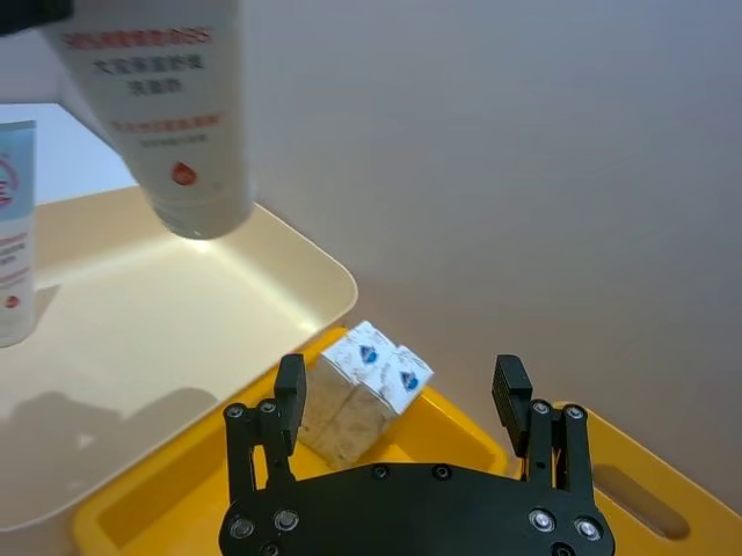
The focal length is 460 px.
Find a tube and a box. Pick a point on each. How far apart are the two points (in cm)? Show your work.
Tube: pixel (19, 307), depth ≈ 34.4 cm
Box: pixel (364, 348), depth ≈ 34.7 cm
Difference across the image ≈ 26.6 cm
Depth difference = 34.7 - 34.4 = 0.3 cm
Straight-line distance = √(difference across the image² + depth difference²) = √(26.6² + 0.3²) = 26.6 cm
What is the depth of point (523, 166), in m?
0.34
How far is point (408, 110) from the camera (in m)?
0.37
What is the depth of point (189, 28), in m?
0.13
